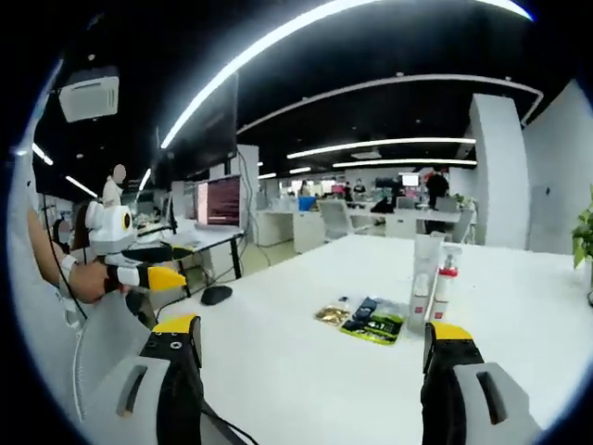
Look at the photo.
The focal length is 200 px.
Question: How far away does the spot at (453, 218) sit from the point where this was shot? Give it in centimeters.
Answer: Roughly 213.6 cm.

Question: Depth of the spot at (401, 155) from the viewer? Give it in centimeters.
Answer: Looks like 519.7 cm.

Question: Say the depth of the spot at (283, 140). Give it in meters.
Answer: About 4.749 m from the camera.

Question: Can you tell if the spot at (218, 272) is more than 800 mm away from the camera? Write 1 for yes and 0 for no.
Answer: 1

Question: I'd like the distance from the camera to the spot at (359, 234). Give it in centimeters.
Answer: 211.9 cm from the camera.

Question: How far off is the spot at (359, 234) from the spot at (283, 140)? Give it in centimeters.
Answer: Around 380.0 cm, point to point.

